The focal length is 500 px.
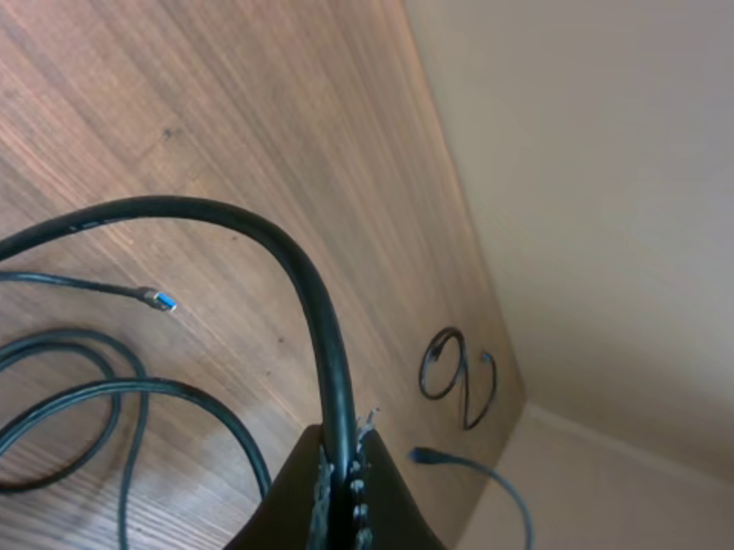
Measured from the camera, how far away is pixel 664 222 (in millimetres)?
558

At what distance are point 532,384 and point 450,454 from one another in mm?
275

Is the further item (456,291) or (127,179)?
(456,291)

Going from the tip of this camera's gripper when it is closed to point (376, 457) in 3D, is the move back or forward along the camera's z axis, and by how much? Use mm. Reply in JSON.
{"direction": "back", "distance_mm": 17}

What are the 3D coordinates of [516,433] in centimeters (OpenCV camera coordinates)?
(32.0, 34.2, 108.1)

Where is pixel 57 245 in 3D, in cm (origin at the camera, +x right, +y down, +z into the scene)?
(-20.0, -1.9, 31.0)

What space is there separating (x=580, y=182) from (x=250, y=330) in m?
0.407

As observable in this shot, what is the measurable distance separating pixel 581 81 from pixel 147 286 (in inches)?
17.18

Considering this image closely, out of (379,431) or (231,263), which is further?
(379,431)

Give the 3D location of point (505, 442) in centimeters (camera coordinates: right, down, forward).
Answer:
(29.0, 35.3, 105.4)

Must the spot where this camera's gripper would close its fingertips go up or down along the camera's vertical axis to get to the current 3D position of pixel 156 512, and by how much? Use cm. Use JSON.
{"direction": "down", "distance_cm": 16.9}

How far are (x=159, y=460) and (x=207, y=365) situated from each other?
0.086 m

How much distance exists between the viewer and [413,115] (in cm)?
57.0

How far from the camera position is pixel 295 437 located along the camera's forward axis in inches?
21.04

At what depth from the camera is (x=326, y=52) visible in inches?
17.73

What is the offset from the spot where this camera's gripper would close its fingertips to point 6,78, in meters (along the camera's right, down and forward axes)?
(-0.200, -0.146, 0.175)

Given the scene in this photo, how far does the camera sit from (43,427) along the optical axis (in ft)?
1.070

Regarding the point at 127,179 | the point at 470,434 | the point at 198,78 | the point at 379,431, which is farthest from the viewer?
the point at 470,434

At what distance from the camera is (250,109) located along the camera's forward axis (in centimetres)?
40.1

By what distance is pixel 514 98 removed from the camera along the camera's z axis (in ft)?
1.769

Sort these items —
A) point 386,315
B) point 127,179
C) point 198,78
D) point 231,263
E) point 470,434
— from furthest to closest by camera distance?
point 470,434
point 386,315
point 231,263
point 198,78
point 127,179

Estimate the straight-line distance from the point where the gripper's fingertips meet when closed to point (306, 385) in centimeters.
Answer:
44.6

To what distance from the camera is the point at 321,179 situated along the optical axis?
18.90 inches

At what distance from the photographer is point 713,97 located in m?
0.433

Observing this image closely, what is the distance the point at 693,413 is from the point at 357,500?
0.918m

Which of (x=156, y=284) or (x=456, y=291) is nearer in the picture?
(x=156, y=284)

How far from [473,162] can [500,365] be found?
449 mm
